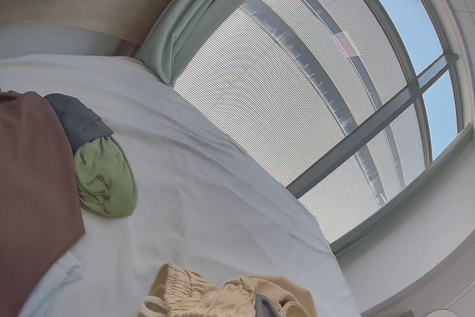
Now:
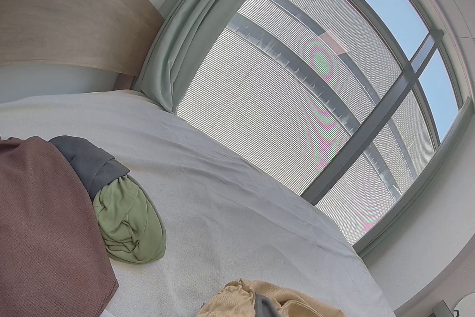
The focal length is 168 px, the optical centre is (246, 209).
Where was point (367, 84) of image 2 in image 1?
[373, 91]
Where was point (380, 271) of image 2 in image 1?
[352, 273]
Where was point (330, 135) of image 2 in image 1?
[326, 134]
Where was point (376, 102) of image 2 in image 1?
[377, 109]
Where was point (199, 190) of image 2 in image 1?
[180, 162]
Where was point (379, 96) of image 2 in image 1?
[382, 104]
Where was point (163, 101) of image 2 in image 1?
[162, 73]
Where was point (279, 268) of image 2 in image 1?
[245, 247]
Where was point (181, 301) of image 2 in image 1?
[140, 257]
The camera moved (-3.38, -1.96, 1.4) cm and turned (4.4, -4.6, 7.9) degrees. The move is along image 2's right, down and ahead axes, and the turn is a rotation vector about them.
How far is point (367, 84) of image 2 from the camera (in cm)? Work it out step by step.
Same point in image 1: (373, 91)
Lens distortion: too large to triangulate
Estimated depth ~ 101.0 cm
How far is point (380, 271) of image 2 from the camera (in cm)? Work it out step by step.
Same point in image 1: (352, 273)
Lens distortion: too large to triangulate
Estimated depth ~ 151.3 cm
